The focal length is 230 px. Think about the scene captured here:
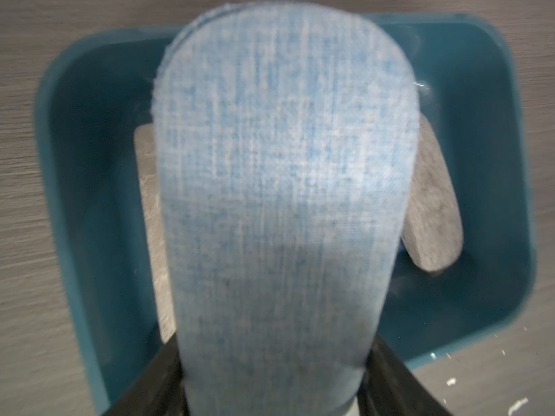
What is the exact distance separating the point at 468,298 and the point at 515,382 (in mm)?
206

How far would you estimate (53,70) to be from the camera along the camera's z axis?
119mm

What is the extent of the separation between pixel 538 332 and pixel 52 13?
2.033 feet

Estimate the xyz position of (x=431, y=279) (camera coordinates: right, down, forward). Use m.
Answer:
(0.156, 0.068, 0.245)

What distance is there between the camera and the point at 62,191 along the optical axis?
4.92 inches

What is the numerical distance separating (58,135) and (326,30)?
0.155 meters

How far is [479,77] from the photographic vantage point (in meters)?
0.201

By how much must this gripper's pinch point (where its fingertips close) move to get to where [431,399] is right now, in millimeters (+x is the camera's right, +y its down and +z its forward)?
(42, -3, -35)

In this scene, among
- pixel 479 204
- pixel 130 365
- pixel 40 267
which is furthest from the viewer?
pixel 479 204

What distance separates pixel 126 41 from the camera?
128mm

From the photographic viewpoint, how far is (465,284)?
23.1cm

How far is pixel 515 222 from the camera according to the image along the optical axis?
204 millimetres

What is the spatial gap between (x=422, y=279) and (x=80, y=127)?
316 mm

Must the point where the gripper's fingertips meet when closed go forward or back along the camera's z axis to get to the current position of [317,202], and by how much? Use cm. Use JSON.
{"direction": "back", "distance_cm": 4.2}

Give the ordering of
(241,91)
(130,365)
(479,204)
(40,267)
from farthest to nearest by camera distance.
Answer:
(479,204)
(40,267)
(130,365)
(241,91)

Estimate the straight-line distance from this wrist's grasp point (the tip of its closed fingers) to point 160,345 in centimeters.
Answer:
14.2

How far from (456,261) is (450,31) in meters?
0.197

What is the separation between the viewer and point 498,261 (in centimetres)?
22.0

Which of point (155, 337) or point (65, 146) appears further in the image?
point (155, 337)

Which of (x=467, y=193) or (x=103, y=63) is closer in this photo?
(x=103, y=63)

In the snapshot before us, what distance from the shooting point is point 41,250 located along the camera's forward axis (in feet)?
0.604

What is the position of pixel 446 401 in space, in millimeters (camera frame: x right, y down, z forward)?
(199, 214, 288)

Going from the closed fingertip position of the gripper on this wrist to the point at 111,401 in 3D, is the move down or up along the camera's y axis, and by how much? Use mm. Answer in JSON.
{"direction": "down", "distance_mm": 60}

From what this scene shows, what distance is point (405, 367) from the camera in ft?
0.233

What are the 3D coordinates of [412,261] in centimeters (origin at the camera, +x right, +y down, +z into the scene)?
(14.0, 5.1, 24.8)

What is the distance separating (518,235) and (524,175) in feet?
0.156

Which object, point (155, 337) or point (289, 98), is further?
point (155, 337)
